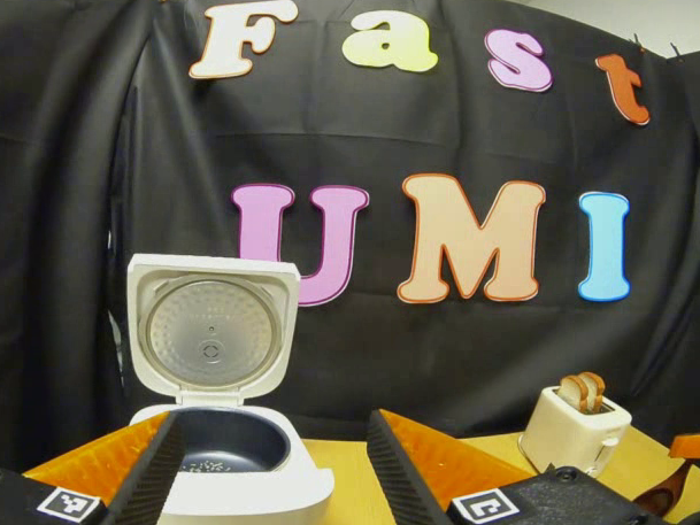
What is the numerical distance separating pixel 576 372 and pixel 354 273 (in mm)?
611

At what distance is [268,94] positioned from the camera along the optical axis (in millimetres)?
764

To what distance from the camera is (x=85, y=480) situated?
7.1 centimetres

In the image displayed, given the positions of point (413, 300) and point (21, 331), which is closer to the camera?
point (21, 331)

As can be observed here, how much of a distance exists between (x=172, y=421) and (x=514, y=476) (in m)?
0.14

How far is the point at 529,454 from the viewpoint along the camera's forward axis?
1.812ft

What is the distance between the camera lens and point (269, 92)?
0.76m

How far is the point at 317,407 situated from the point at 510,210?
0.64m

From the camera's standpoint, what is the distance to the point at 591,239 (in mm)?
720

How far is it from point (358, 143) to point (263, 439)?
0.66 meters

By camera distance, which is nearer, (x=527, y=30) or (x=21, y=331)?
(x=21, y=331)

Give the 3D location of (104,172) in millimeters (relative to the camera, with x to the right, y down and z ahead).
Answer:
(-523, -224, 643)

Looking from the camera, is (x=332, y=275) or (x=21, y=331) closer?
(x=21, y=331)

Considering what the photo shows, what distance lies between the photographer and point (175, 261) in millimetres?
422

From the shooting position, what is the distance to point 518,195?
0.71 metres

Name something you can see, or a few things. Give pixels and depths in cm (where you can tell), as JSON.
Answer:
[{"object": "white rice cooker", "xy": [239, 508]}, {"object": "dark inner pot", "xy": [223, 442], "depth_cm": 50.4}]

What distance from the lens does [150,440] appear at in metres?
0.11

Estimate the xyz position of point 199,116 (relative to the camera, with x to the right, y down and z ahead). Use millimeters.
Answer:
(-356, -412, 782)
